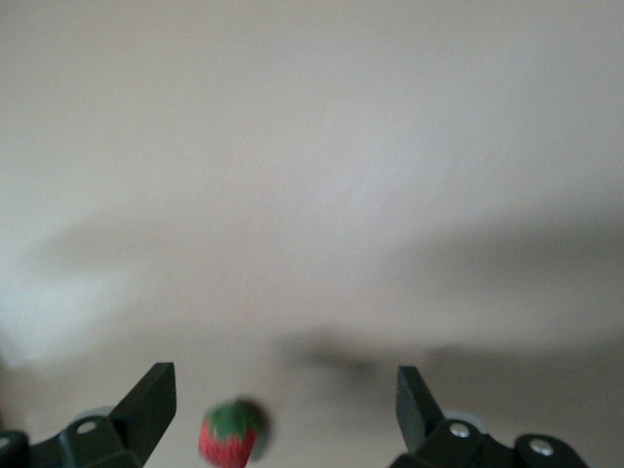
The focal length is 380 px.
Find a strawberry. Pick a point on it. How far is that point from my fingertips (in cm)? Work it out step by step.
Where the fingertips would meet: pixel (289, 372), depth ≈ 16.4 cm
Strawberry: pixel (230, 426), depth ≈ 21.2 cm
Ahead = object depth − fingertip depth = 21.2 − 16.4 = 4.8 cm
Right of the fingertips ≈ -3.7 cm
Down from the fingertips ≈ 4.8 cm
Total distance = √(ahead² + right² + down²) = √(4.8² + (-3.7)² + 4.8²) = 7.7 cm
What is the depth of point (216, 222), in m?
0.22
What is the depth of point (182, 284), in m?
0.24
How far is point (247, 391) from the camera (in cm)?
22.2
